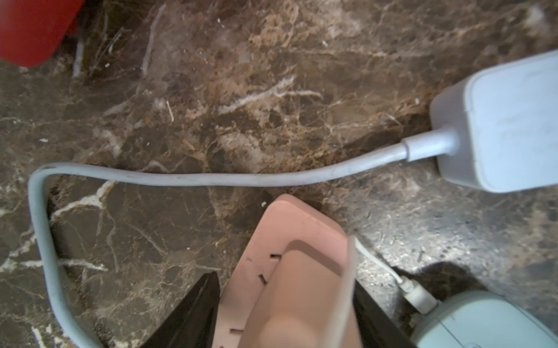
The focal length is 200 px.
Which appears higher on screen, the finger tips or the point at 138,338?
the finger tips
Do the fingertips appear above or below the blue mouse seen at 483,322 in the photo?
above
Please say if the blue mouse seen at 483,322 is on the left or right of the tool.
right
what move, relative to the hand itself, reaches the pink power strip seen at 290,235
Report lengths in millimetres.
6 mm to the right; 26 mm up; 4 mm forward
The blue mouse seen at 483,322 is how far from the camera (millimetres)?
about 83 mm
